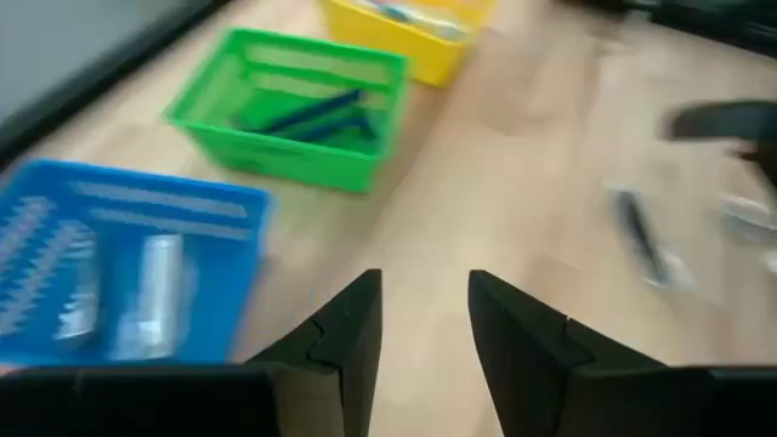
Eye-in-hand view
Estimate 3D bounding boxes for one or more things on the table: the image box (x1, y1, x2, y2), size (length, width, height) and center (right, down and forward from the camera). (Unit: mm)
clear plastic object: [114, 235, 197, 361]; [75, 39, 16]; [-145, 48, 246] mm
green plastic bin: [166, 29, 408, 192]; [152, 114, 55]; [-67, -81, 309] mm

